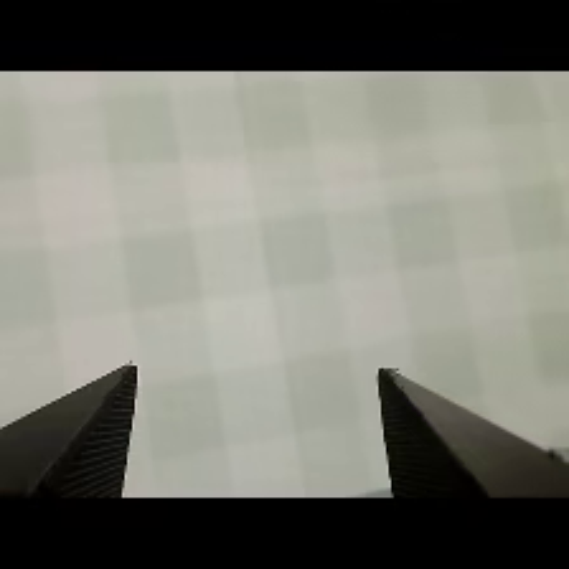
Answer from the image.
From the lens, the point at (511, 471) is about 7.9 centimeters away.
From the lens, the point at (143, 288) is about 33.1 centimeters away.
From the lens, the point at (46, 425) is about 9.1 centimeters away.
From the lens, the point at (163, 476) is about 32.0 centimeters away.
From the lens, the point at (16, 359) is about 31.3 centimeters away.
